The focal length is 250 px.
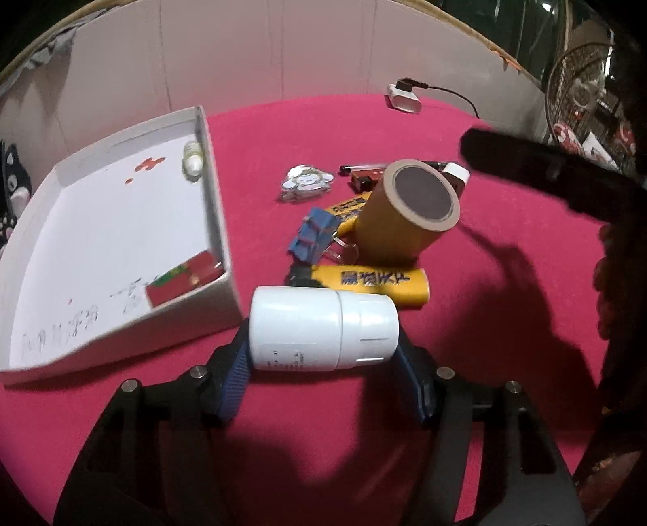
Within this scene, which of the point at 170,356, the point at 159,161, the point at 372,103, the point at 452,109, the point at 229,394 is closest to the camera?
the point at 229,394

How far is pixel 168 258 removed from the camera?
145 mm

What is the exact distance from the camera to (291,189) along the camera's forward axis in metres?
0.178

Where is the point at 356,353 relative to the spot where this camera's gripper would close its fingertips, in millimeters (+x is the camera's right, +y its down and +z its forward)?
(14, -1, -39)

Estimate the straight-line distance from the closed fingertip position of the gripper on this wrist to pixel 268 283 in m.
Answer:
0.039

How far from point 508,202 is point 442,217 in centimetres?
18.0

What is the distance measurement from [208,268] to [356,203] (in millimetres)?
107

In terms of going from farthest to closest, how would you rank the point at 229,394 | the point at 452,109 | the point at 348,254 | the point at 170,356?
1. the point at 452,109
2. the point at 348,254
3. the point at 170,356
4. the point at 229,394

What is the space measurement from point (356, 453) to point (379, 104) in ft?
1.612

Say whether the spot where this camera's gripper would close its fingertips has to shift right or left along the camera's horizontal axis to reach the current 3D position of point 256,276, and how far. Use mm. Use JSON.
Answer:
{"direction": "left", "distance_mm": 37}

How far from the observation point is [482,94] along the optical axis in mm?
583

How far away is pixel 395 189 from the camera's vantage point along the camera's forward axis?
0.388 ft

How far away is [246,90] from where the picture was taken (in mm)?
324

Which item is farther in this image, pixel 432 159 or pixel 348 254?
pixel 432 159

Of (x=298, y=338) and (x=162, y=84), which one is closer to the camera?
(x=298, y=338)

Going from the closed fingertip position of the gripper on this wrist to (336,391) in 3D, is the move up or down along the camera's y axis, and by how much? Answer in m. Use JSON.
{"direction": "down", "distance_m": 0.024}

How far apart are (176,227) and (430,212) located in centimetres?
17.2

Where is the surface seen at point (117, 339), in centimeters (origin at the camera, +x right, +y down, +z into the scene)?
(-9.0, 3.3, 8.0)

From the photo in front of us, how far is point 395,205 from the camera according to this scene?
0.371 ft

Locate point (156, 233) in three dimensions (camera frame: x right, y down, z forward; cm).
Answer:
(-12.3, -2.4, 15.8)

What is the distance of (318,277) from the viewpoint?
130 millimetres

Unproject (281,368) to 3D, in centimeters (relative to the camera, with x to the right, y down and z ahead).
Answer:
(-1.5, 4.1, 9.2)

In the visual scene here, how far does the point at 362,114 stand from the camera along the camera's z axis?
0.334 metres

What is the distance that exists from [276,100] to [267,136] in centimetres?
17.0

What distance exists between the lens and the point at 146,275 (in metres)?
0.134

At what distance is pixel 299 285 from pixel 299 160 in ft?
0.497
